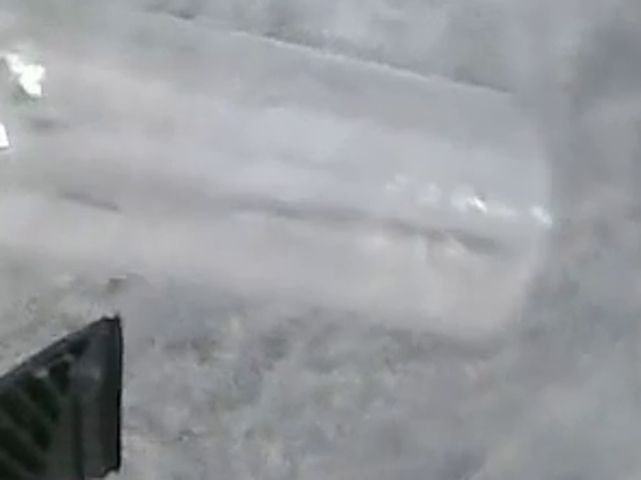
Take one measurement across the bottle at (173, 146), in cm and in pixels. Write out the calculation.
Real size ≈ 5.1 cm
Opposite edges: (150, 277), (196, 25)
Size in pixels = √((196 − 150)² + (277 − 25)²) = 256 px
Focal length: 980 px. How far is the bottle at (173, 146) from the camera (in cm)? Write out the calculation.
Distance = focal length × real size / size in pixels = 980 × 5.1 / 256 = 19.5 cm
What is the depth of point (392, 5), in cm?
17.8
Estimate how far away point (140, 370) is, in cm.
20.1
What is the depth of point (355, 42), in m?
0.180
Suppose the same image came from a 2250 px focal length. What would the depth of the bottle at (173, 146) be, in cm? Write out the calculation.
Distance = focal length × real size / size in pixels = 2250 × 5.1 / 256 = 44.8 cm
